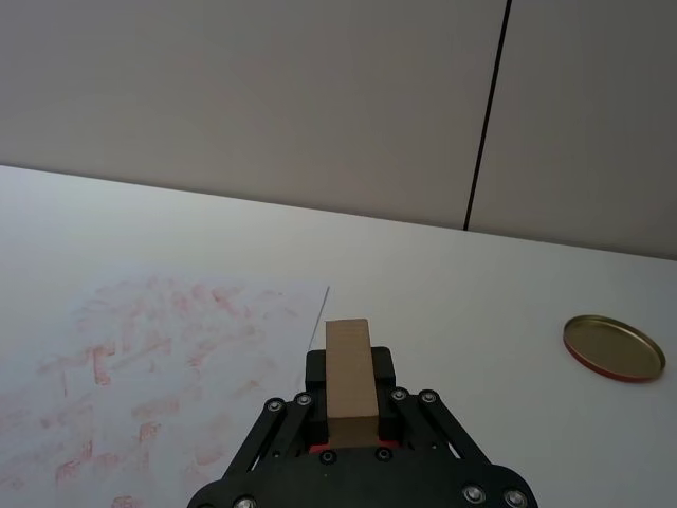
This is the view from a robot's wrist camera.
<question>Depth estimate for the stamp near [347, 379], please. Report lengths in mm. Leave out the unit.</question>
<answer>150</answer>
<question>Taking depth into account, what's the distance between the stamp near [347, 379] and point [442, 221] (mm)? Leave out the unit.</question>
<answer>364</answer>
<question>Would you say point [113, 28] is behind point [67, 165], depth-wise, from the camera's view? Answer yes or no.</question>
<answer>No</answer>
